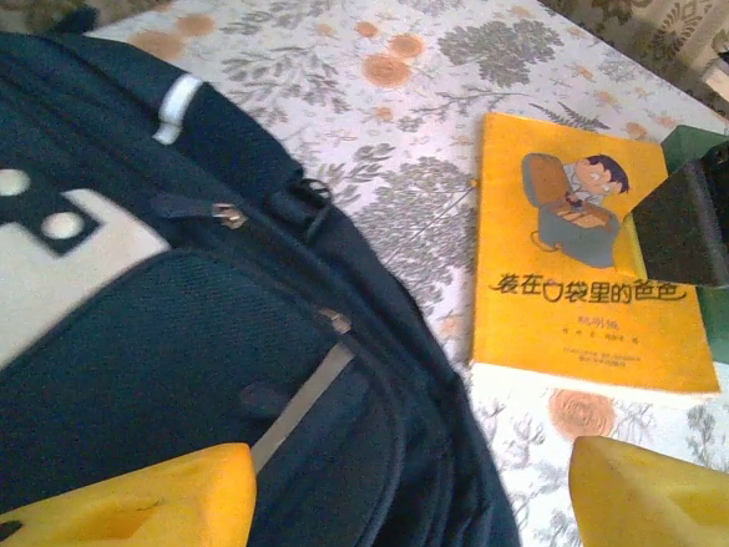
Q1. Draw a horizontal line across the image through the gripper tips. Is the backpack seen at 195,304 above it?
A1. Yep.

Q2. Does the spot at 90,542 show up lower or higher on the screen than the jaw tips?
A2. Lower.

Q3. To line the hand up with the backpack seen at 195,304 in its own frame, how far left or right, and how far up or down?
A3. Left 9.5 centimetres, down 3.0 centimetres.

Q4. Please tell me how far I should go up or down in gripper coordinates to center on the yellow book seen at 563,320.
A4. Down 7.4 centimetres.

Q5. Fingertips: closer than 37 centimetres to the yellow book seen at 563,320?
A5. Yep.

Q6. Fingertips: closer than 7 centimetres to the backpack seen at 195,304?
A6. Nope.

